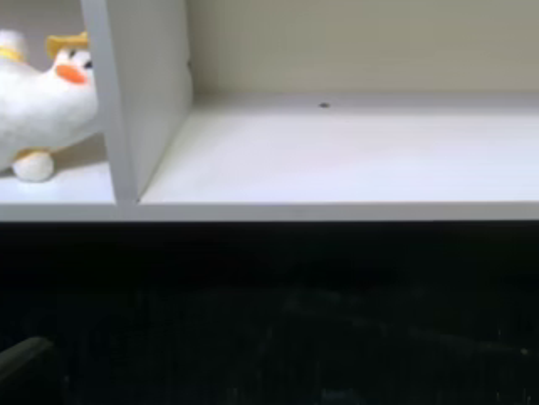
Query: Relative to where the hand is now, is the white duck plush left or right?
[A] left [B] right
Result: A
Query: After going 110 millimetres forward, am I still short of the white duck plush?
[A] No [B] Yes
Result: B
